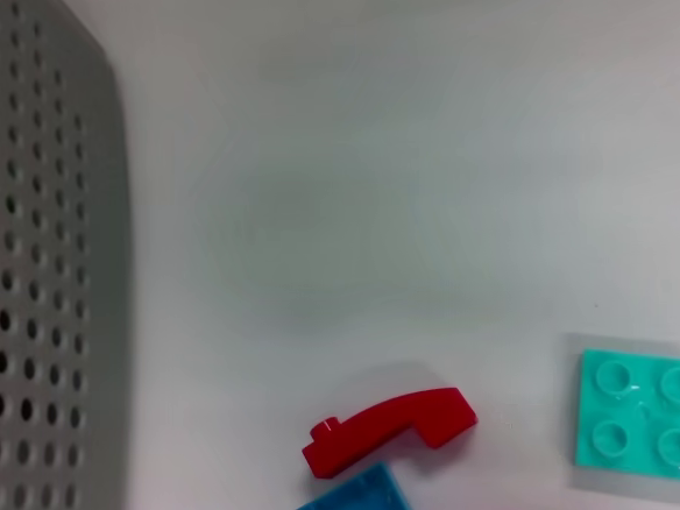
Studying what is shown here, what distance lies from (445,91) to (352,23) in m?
0.05

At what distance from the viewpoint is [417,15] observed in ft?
0.84

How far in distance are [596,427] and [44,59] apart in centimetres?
18.8

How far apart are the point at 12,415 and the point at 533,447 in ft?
0.46

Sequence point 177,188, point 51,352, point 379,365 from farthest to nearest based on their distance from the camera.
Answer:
point 177,188 → point 379,365 → point 51,352

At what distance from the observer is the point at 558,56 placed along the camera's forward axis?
0.778 ft

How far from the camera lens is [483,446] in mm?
207

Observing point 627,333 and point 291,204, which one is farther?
point 291,204

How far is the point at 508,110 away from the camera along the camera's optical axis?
23.6 centimetres

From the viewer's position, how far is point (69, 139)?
0.705ft

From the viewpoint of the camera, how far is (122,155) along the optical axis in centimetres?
24.9

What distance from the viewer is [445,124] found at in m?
0.24

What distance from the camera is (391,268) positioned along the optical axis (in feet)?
0.75

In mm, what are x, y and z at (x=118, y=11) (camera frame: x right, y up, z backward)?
(-90, 99, -291)

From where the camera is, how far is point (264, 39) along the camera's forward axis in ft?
0.88

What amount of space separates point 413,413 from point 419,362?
0.02 meters

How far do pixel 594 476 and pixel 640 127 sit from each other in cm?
10.6

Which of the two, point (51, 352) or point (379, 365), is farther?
point (379, 365)

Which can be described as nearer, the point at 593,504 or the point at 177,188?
the point at 593,504

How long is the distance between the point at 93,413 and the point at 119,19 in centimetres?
16.7

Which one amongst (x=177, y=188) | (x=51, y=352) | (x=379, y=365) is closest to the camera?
(x=51, y=352)

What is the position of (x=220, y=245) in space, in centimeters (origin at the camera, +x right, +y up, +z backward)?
(-4.2, 0.3, -24.7)

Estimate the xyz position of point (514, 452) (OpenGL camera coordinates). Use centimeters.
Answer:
(5.0, -5.7, -20.5)
